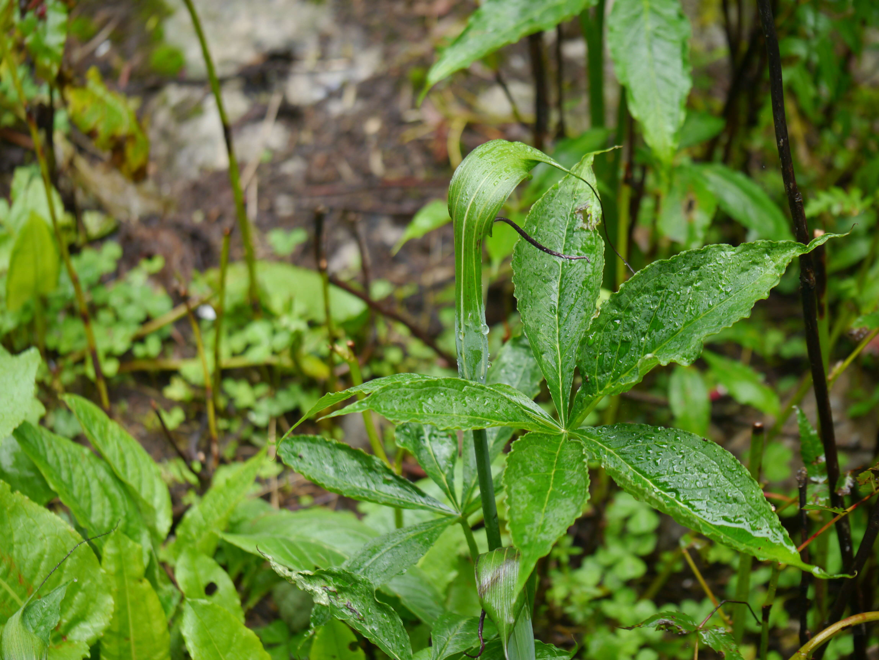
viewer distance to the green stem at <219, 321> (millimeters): 552
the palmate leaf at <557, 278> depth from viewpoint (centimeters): 34
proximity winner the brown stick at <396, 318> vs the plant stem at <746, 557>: plant stem
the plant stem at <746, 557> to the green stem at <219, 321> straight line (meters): 0.36
